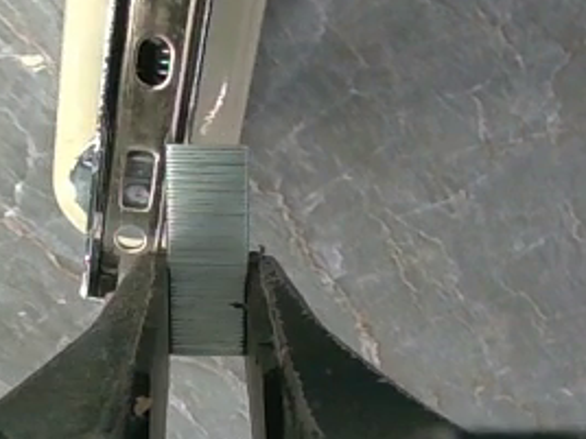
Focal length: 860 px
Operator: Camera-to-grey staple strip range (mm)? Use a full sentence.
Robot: In this image, the depth of the grey staple strip is roughly 131 millimeters.
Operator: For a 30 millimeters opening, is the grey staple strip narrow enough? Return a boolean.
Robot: true
